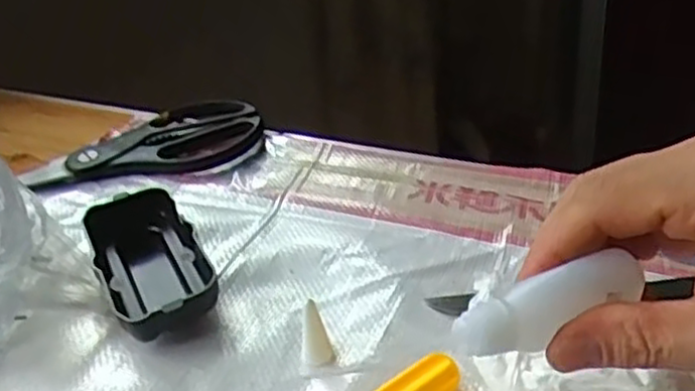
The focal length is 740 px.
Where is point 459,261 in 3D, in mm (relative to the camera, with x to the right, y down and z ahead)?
(60, 35, 393)

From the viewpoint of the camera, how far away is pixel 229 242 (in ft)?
1.42

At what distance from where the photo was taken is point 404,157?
490 millimetres

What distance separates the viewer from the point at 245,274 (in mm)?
404

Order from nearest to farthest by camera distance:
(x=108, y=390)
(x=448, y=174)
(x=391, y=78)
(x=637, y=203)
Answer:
1. (x=637, y=203)
2. (x=108, y=390)
3. (x=448, y=174)
4. (x=391, y=78)

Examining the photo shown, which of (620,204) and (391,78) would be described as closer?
(620,204)

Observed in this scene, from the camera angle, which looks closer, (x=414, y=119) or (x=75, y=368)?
(x=75, y=368)

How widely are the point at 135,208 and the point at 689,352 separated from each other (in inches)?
12.24

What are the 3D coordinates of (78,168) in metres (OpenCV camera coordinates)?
(-0.185, -0.018, 0.507)

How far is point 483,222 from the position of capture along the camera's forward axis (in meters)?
0.42

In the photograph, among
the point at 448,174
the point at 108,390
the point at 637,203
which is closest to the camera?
the point at 637,203

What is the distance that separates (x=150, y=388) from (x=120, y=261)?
0.10m

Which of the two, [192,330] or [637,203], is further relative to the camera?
[192,330]

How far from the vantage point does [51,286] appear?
16.00 inches

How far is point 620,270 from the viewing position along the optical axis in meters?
0.25

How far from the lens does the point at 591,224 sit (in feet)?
0.79

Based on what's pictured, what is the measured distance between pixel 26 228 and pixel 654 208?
300 mm

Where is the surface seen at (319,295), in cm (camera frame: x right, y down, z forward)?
(-1.4, 5.2, 38.3)

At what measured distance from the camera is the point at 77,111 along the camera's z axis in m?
0.61

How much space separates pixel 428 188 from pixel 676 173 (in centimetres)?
23.0

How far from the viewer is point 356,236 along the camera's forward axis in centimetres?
42.2

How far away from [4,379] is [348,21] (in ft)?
4.48

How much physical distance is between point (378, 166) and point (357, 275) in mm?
110
